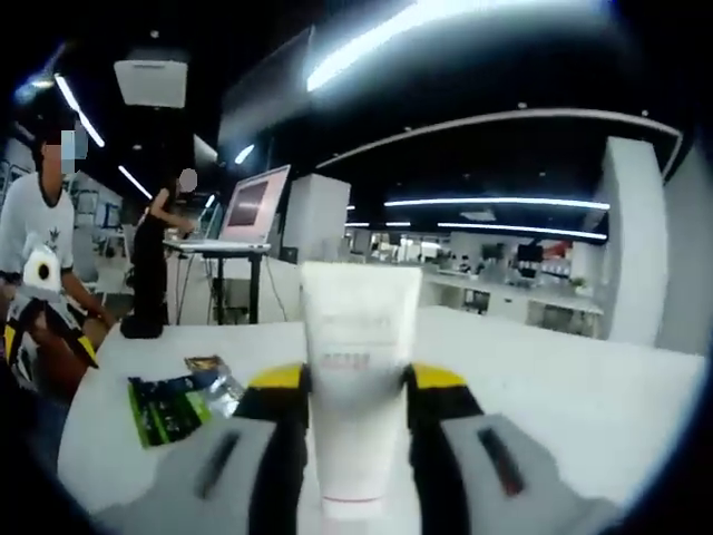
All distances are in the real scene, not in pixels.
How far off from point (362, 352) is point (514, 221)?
5360 mm

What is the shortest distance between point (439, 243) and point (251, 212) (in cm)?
482.1

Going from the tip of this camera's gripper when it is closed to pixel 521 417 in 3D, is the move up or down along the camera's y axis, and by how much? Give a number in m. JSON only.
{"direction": "down", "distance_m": 0.159}

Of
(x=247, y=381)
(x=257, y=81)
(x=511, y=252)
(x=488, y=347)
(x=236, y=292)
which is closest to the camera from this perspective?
(x=247, y=381)

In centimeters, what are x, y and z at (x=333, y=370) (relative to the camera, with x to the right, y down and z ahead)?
(-0.9, 4.3, 8.8)

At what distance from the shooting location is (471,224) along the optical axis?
4.617 metres

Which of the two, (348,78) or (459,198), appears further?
(459,198)

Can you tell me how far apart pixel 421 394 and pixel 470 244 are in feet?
17.053

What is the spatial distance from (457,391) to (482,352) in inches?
19.77

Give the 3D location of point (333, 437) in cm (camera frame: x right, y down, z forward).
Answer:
(-1.1, 8.7, 9.5)

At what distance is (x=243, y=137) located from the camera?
2.377 ft

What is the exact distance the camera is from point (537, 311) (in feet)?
6.558

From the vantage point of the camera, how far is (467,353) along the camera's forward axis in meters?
0.469

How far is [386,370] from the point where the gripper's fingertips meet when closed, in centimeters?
3.9

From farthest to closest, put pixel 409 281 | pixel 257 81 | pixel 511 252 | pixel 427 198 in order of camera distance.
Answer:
pixel 427 198 > pixel 511 252 > pixel 257 81 > pixel 409 281

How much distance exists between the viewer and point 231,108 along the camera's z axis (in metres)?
0.745

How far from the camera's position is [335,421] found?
0.097 metres

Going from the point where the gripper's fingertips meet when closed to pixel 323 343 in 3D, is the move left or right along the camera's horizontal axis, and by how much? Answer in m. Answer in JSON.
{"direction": "left", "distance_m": 0.024}

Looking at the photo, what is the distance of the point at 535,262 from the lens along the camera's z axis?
384.5cm

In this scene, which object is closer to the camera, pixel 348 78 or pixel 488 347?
pixel 488 347

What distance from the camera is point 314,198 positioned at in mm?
4804

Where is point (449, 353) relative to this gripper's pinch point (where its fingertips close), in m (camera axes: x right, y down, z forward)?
(0.201, 0.144, 0.342)

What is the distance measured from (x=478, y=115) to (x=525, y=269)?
11.043 ft

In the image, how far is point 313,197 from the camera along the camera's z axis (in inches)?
188.02

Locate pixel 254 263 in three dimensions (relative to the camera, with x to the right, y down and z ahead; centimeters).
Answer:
(-36.3, -0.5, 79.5)

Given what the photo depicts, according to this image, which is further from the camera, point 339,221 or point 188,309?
point 339,221

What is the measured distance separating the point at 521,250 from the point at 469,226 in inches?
51.07
